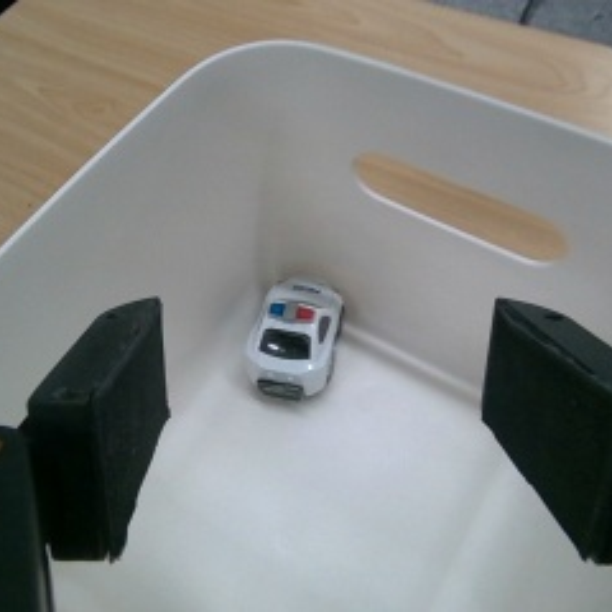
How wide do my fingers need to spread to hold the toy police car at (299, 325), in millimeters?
37 mm
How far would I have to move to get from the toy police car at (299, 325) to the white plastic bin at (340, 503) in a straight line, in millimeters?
82 mm
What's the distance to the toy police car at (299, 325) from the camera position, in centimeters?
25.3 cm
